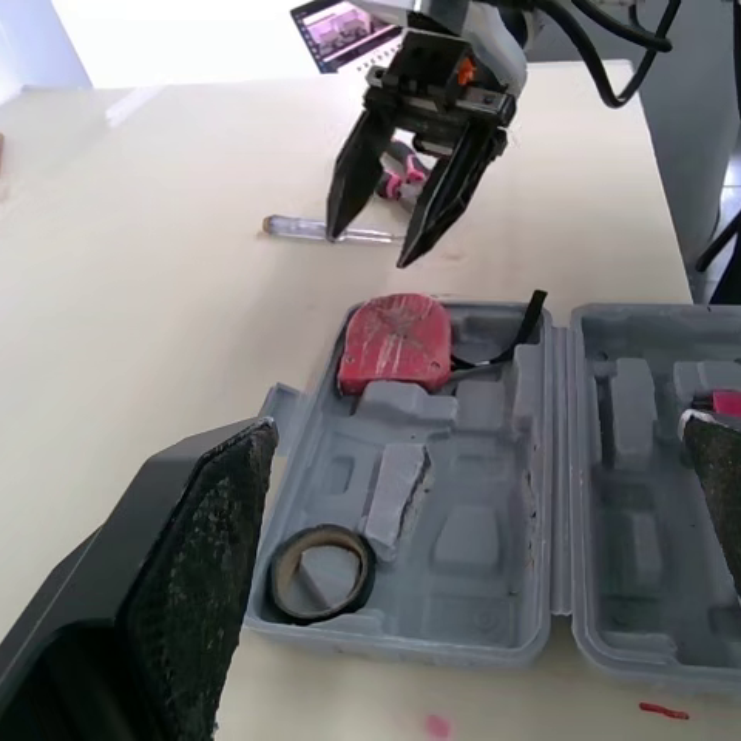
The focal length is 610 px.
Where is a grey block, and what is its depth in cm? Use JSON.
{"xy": [403, 466], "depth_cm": 28.2}
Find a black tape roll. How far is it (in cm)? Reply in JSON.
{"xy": [284, 564], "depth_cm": 25.3}
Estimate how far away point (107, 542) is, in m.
0.063
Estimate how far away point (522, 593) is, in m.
0.239
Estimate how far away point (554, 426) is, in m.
0.284
